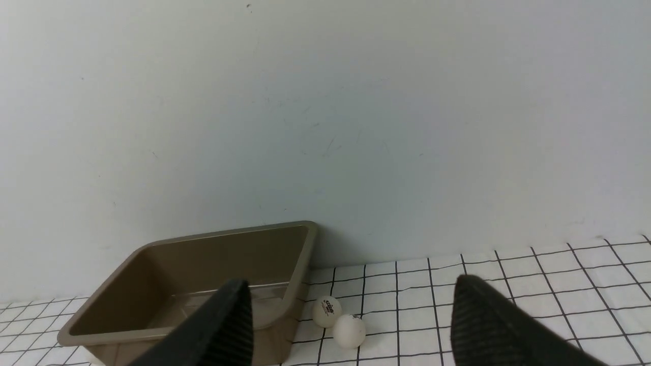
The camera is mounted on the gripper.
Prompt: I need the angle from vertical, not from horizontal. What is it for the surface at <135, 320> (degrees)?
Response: 2 deg

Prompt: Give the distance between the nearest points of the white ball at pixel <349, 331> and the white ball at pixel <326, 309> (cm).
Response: 2 cm

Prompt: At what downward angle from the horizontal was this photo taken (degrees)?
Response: 23 deg

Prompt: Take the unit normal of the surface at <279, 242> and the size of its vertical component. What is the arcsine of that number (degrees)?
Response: 5 deg

